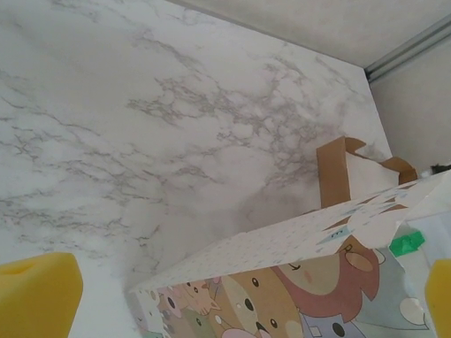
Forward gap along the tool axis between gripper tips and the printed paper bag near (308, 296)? 0.031 meters from the fingertips.
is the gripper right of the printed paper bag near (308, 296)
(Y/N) N
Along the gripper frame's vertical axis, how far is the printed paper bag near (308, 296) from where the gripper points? It's 0.046 meters down.
